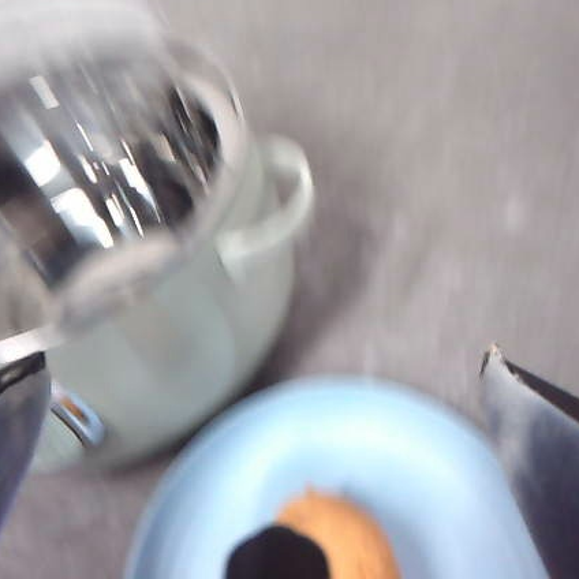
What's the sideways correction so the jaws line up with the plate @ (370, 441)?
2.2 in to the right
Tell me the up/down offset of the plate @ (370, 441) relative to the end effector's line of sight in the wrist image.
5.8 in down
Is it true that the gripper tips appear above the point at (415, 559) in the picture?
yes
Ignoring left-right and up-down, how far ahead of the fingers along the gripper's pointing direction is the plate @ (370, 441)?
6.2 in
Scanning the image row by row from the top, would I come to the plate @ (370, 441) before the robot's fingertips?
no
